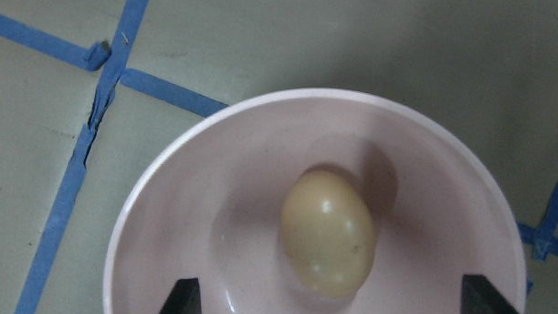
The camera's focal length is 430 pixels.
Are my fingertips within 0.06 meters of the egg? (Y/N)
Answer: Y
For a straight-on approach to the round pink bowl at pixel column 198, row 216, what lateral and vertical repositioning does the gripper need first? Answer in m.
Answer: Left: 0.057 meters and up: 0.016 meters
Project the fingertip-to-round pink bowl vector onto the approach axis: how long is it? Answer in m.
Answer: 0.039 meters
